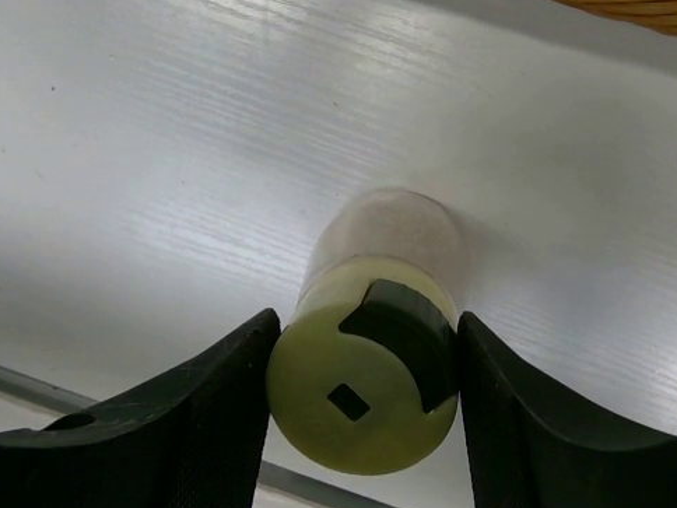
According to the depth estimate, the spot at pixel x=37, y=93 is 0.243 metres from the camera.
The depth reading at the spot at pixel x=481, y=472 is 0.109 metres.
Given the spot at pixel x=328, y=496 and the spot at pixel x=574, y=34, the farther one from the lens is the spot at pixel x=328, y=496.
